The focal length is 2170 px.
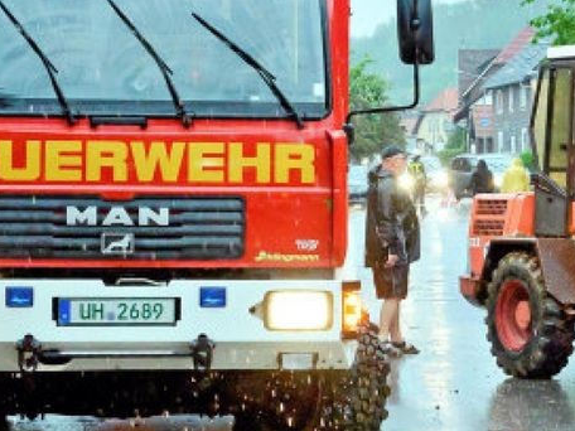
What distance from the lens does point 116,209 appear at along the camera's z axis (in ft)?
34.4

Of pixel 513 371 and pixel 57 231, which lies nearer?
pixel 57 231

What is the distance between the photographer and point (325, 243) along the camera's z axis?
10539 mm

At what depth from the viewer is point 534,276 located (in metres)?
17.5

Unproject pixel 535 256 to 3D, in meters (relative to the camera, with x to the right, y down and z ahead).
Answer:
(2.03, 0.34, 17.81)

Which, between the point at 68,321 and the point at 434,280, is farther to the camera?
the point at 434,280

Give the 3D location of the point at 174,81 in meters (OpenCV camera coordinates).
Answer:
(-0.55, -0.66, 10.75)

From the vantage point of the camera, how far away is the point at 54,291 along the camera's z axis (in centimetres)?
1039

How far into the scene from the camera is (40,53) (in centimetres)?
1075

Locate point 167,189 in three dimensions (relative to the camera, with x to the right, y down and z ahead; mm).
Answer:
(-576, -125, 10523)

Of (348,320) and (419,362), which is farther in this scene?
(419,362)

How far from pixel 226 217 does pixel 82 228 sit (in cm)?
69

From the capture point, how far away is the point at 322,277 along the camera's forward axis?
10.6m

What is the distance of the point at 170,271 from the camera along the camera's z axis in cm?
1054

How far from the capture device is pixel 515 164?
30117 mm

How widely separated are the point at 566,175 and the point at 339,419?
23.8 feet

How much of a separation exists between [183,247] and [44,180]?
2.39 ft

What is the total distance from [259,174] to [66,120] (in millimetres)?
962

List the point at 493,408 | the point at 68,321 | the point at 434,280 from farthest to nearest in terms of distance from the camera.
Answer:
the point at 434,280, the point at 493,408, the point at 68,321

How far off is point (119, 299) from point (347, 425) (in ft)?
4.52

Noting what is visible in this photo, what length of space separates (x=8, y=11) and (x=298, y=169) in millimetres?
1657

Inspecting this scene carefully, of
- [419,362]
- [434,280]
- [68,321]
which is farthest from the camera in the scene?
[434,280]

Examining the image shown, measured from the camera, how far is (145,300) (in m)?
10.4
